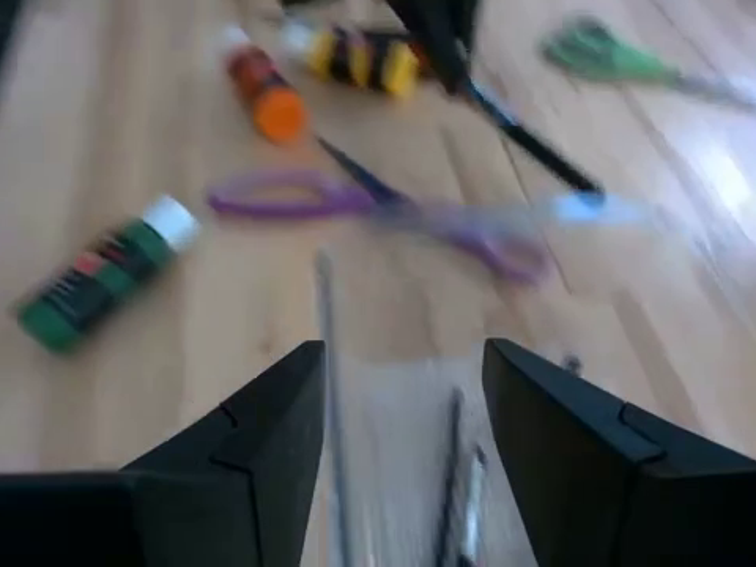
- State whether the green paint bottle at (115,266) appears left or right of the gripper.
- Left
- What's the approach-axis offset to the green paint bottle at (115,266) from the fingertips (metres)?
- 0.153 metres
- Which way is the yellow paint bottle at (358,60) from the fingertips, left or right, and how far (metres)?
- Left 0.019 metres
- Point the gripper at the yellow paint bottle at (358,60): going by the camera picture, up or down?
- Up
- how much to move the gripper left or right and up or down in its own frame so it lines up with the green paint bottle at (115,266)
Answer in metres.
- Left 0.141 metres, then down 0.030 metres
